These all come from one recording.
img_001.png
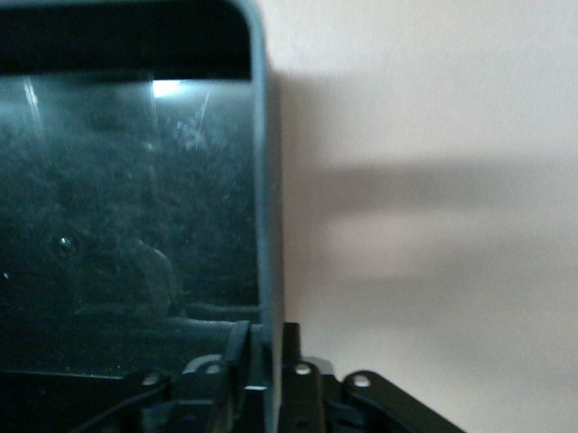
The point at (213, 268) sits 23.8 centimetres from the camera.
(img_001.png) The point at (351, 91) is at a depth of 20.7 centimetres.
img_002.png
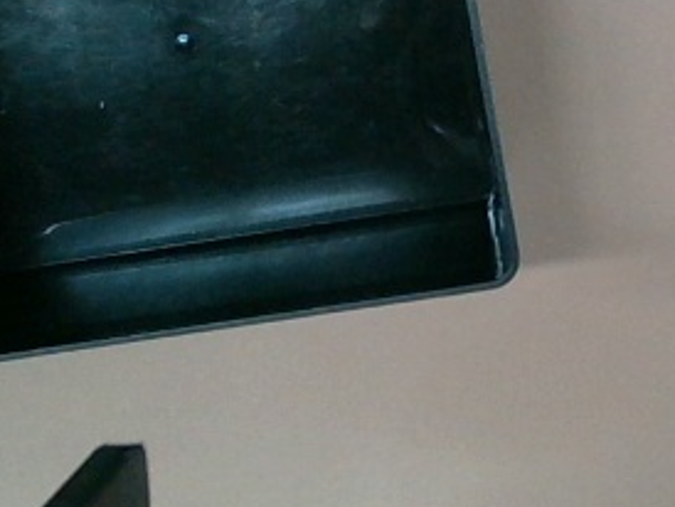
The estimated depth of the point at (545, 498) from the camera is 56.7 centimetres.
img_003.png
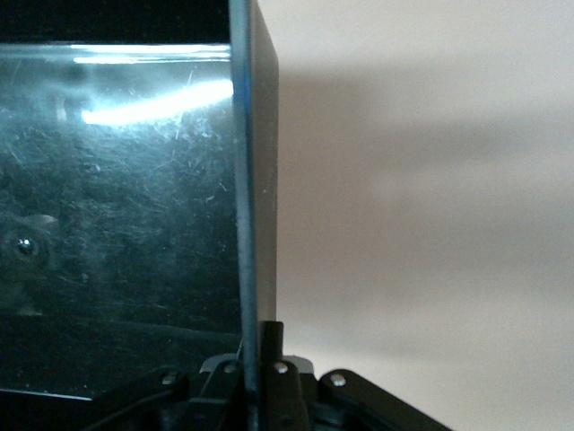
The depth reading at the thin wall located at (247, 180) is 9.2 centimetres.
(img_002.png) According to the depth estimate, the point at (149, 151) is 53.4 centimetres from the camera.
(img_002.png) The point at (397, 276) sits 45.0 centimetres from the camera.
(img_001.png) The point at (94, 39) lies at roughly 16.1 centimetres from the camera.
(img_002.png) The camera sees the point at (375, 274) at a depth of 45.9 centimetres.
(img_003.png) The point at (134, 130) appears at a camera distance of 18.5 centimetres.
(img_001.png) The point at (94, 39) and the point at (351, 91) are 13.6 centimetres apart.
